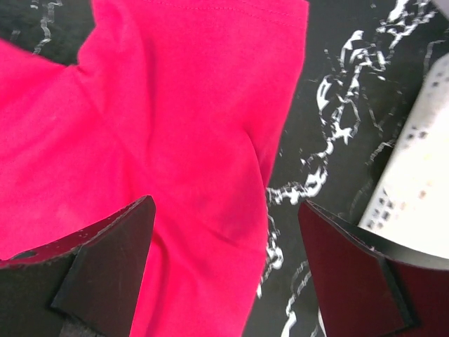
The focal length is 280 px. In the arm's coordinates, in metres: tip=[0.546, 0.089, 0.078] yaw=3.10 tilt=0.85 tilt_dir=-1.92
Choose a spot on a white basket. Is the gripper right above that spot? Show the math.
White basket: pixel (405, 212)
Going straight down, the gripper lands at: (202, 194)
Offset right in the picture ≈ 0.176 m
Offset up in the picture ≈ -0.023 m
Picture right, in the arm's axes = (cos(yaw), sin(yaw)) = (cos(3.10), sin(3.10)) = (-0.999, 0.042)
Picture up, in the arm's axes = (-sin(yaw), cos(yaw)) = (-0.042, -0.999)
Move = offset right × picture right + offset up × picture up = 0.176 × (-0.999, 0.042) + (-0.023) × (-0.042, -0.999) = (-0.175, 0.030) m
Target = tip + move = (0.546, 0.089) + (-0.175, 0.030) = (0.371, 0.119) m
Distance to move = √((-0.175)² + 0.030²) = 0.178 m
Lined up (within 0.02 m)? 0.178 ≥ 0.02, so no
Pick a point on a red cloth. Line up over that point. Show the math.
Red cloth: pixel (170, 109)
Going straight down, the gripper lands at: (202, 194)
Offset right in the picture ≈ -0.021 m
Offset up in the picture ≈ 0.059 m
Picture right, in the arm's axes = (cos(yaw), sin(yaw)) = (cos(3.10), sin(3.10)) = (-0.999, 0.042)
Picture up, in the arm's axes = (-sin(yaw), cos(yaw)) = (-0.042, -0.999)
Move = offset right × picture right + offset up × picture up = -0.021 × (-0.999, 0.042) + 0.059 × (-0.042, -0.999) = (0.019, -0.060) m
Target = tip + move = (0.546, 0.089) + (0.019, -0.060) = (0.565, 0.029) m
Distance to move = √(0.019² + (-0.060)²) = 0.063 m
Lined up already (within 0.02 m)? 0.063 ≥ 0.02, so no
